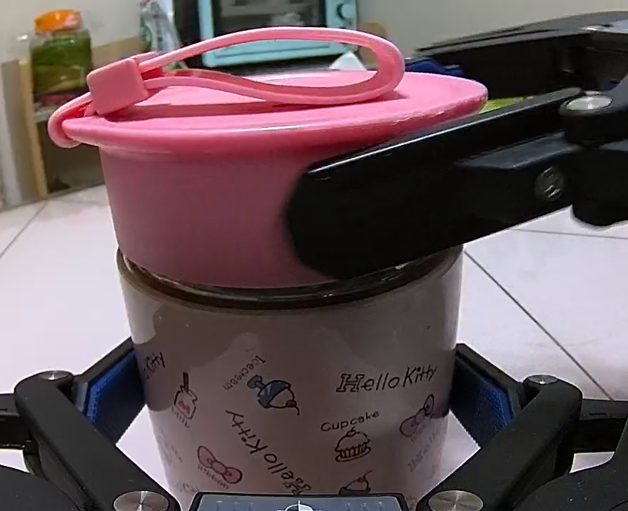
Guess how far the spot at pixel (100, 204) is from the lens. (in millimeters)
Close to 507 millimeters.

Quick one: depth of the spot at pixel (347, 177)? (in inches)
Roughly 3.2 inches.

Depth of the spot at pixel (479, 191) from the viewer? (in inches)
It's about 3.4 inches away.

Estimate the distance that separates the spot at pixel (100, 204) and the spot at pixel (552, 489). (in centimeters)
51.4 centimeters

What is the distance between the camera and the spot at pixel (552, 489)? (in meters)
It's about 0.063 meters away.

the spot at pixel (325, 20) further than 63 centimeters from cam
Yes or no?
yes

